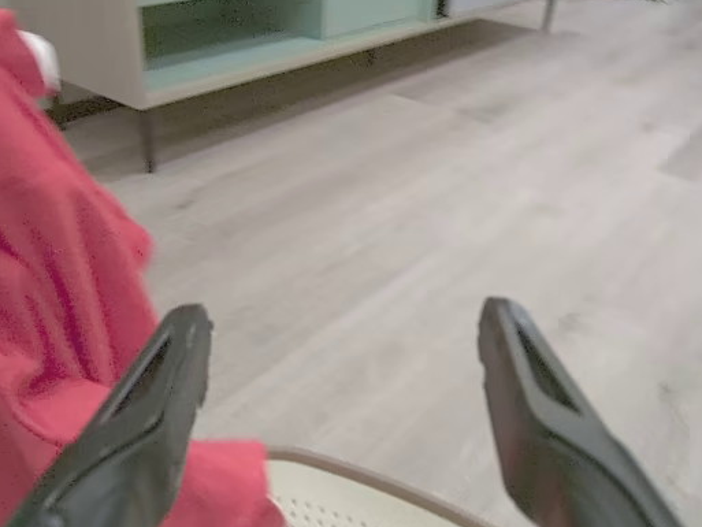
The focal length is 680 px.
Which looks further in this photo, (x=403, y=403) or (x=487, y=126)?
(x=487, y=126)

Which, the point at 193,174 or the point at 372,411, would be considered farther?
the point at 193,174

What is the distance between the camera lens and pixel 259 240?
1.211m

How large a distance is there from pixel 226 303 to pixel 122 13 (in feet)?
1.883

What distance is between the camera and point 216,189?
4.482 feet

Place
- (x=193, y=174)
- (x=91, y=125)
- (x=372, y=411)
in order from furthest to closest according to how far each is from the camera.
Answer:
1. (x=91, y=125)
2. (x=193, y=174)
3. (x=372, y=411)

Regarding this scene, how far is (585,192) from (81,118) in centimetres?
120.1

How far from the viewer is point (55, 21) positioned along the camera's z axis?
4.260ft

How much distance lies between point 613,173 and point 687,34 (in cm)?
178.9

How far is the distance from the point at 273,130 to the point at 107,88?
17.74 inches

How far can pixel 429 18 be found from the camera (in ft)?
6.511

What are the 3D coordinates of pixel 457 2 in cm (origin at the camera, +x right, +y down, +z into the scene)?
(32.8, -80.1, 205.0)

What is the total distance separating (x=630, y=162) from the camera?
5.382ft

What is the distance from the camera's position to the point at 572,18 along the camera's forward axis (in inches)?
119.11

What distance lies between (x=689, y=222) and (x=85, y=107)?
1.402 metres

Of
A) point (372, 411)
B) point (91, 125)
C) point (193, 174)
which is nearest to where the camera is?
point (372, 411)

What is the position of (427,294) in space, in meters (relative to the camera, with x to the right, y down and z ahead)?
(0.121, 0.051, 1.097)

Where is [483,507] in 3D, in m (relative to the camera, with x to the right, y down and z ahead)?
(0.141, 0.260, 0.753)

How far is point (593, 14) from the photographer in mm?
3169

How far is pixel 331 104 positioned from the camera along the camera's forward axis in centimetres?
183.5

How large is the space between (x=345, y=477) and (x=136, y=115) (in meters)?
1.358

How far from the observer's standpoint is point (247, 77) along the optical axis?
1.469 meters
